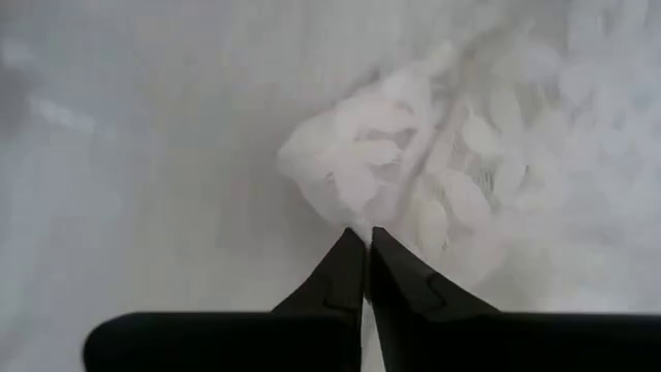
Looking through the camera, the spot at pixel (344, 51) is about 14.8cm away.
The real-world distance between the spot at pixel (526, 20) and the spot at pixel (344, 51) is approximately 8.2cm.
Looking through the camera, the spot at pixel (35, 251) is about 14.9cm away.
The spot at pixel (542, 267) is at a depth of 15.4cm.
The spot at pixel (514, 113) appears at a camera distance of 14.9cm.
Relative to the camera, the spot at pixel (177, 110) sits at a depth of 14.8cm.
